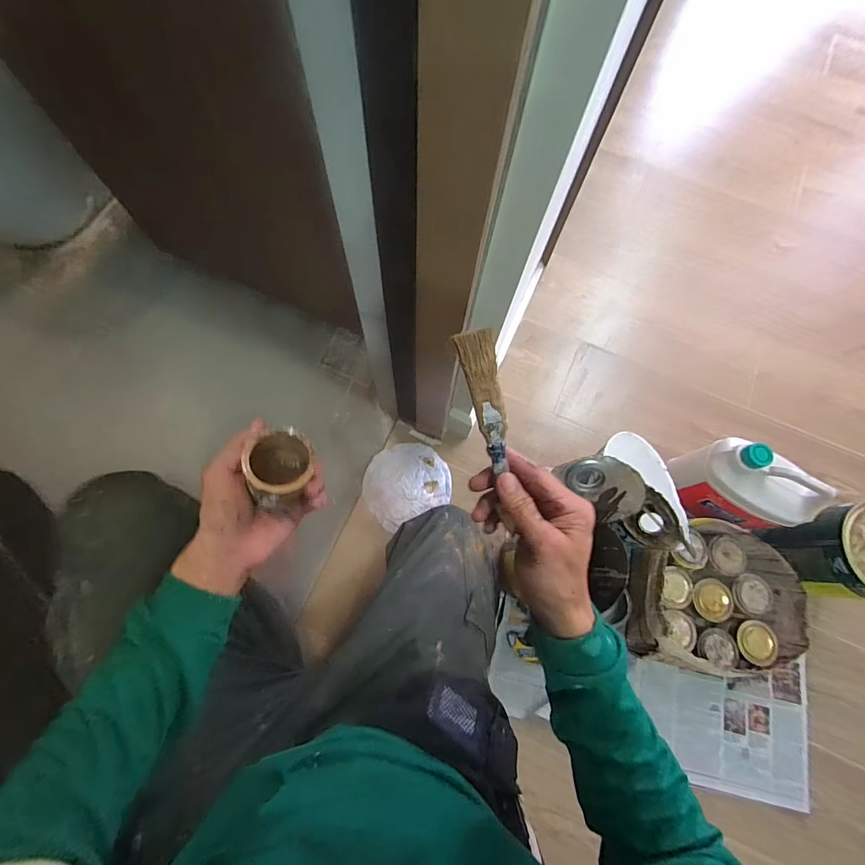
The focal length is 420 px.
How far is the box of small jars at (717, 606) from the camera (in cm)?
77.9
